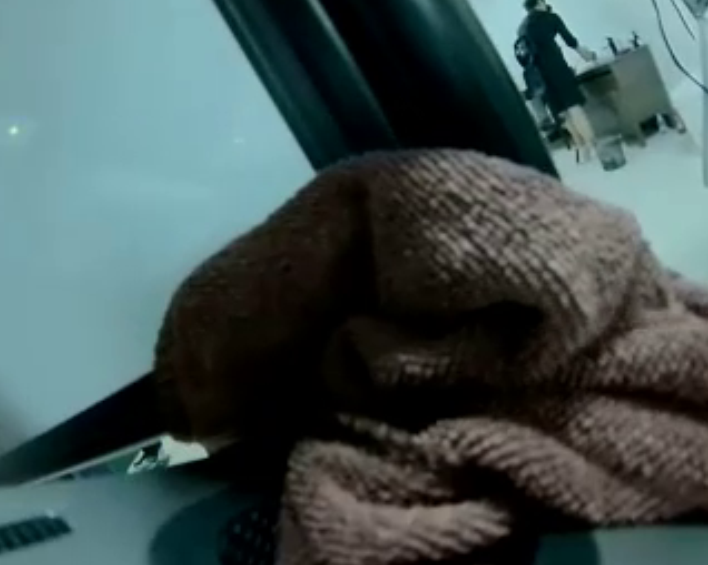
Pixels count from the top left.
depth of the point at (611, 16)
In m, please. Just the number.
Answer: 1.90
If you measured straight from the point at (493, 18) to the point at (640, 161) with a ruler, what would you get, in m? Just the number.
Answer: 3.09
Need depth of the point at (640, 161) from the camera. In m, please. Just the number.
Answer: 1.88
